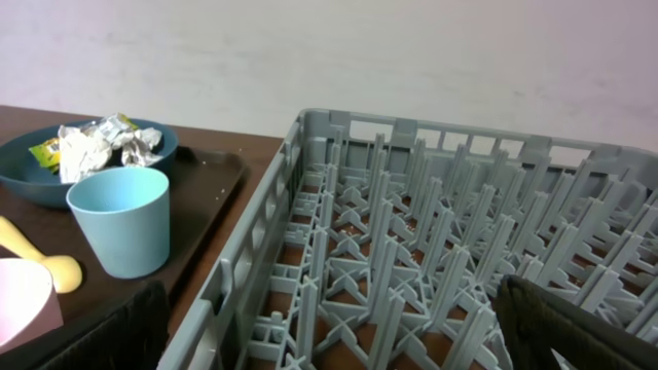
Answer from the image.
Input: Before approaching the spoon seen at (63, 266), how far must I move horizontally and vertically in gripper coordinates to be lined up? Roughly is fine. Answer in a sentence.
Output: Move the gripper 9 inches to the left and 5 inches down.
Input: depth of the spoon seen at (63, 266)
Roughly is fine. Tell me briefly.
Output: About 12 inches from the camera.
